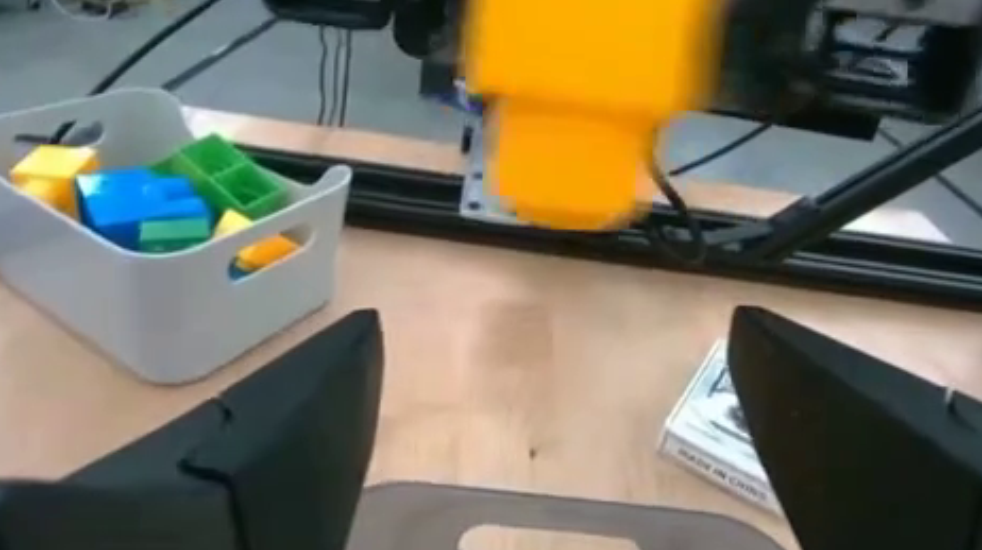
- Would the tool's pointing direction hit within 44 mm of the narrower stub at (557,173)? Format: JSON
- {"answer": true}
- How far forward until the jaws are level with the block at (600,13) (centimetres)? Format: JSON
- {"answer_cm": 0.8}
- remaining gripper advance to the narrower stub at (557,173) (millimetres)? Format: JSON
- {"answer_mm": 9}
